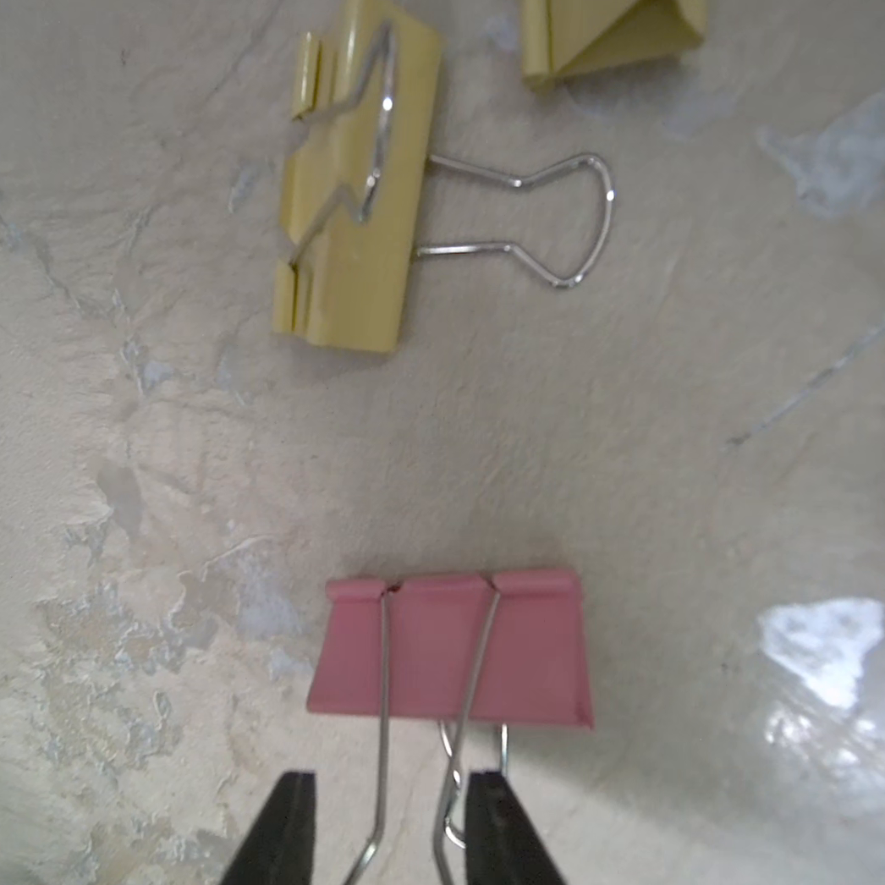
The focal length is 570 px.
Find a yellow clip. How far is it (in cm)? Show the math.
Pixel: (592, 28)
Edges: (521, 35), (704, 35)
Size in the image = 704 - 521 = 183 px
Actual size ≈ 2.6 cm
Depth = focal length * actual size / size in the image = 570 * 2.6 / 183 = 8.1 cm
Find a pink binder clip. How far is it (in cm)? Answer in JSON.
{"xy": [462, 645], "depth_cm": 10.4}
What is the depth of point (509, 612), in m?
0.102
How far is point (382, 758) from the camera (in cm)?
13.0
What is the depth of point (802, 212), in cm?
8.2
